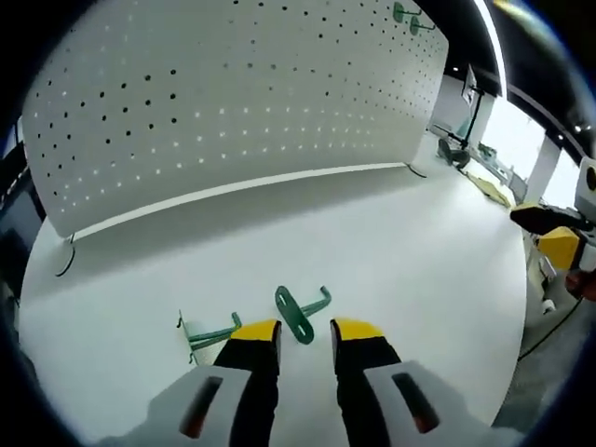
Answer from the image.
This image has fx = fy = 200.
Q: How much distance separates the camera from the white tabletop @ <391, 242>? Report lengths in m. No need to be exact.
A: The camera is 0.21 m from the white tabletop @ <391, 242>.
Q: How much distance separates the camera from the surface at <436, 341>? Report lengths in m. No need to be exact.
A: The camera is 0.13 m from the surface at <436, 341>.
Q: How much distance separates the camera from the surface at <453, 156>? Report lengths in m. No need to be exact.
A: The camera is 0.62 m from the surface at <453, 156>.
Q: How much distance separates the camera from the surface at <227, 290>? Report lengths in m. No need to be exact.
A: The camera is 0.14 m from the surface at <227, 290>.
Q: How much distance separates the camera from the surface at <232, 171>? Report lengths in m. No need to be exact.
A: The camera is 0.22 m from the surface at <232, 171>.
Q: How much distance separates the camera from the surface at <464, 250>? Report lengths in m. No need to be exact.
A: The camera is 0.23 m from the surface at <464, 250>.
